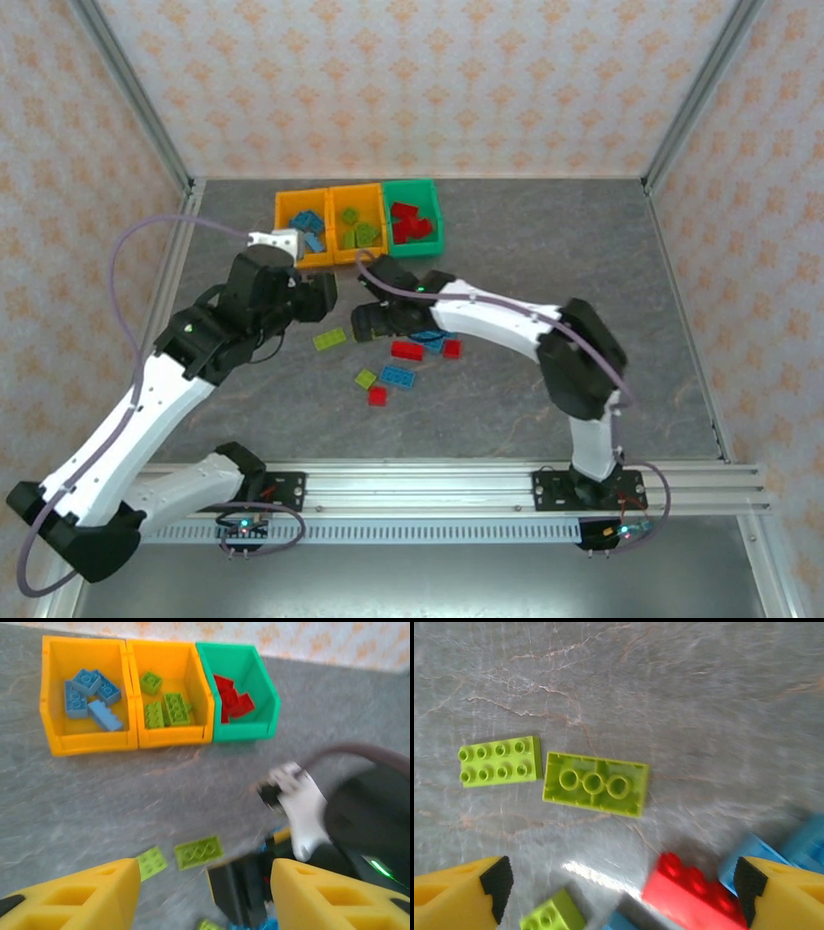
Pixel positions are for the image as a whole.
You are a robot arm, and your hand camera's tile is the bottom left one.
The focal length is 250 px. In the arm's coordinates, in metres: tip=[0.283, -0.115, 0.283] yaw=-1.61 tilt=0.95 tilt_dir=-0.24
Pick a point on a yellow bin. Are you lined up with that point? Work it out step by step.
Yellow bin: at (173, 737)
Where the gripper would land, going straight down: (152, 893)
Offset right in the picture ≈ 0.011 m
Offset up in the picture ≈ 0.225 m
Picture right, in the arm's axes = (cos(yaw), sin(yaw)) = (cos(-1.61), sin(-1.61)) = (-0.039, -0.999)
Picture up, in the arm's axes = (-sin(yaw), cos(yaw)) = (0.999, -0.039)
Move = offset right * picture right + offset up * picture up = 0.011 * (-0.039, -0.999) + 0.225 * (0.999, -0.039) = (0.224, -0.020) m
New position = tip + move = (0.283, -0.115) + (0.224, -0.020) = (0.507, -0.135) m
Distance to move = sqrt(0.224^2 + (-0.020)^2) = 0.225 m
Lined up (within 0.02 m)? 0.225 >= 0.02, so no
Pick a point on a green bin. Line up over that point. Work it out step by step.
Green bin: at (245, 732)
Where the gripper would land, going straight down: (152, 893)
Offset right in the picture ≈ 0.134 m
Offset up in the picture ≈ 0.253 m
Picture right, in the arm's axes = (cos(yaw), sin(yaw)) = (cos(-1.61), sin(-1.61)) = (-0.039, -0.999)
Picture up, in the arm's axes = (-sin(yaw), cos(yaw)) = (0.999, -0.039)
Move = offset right * picture right + offset up * picture up = 0.134 * (-0.039, -0.999) + 0.253 * (0.999, -0.039) = (0.248, -0.144) m
New position = tip + move = (0.283, -0.115) + (0.248, -0.144) = (0.531, -0.259) m
Distance to move = sqrt(0.248^2 + (-0.144)^2) = 0.287 m
Lined up already (within 0.02 m)? 0.287 >= 0.02, so no
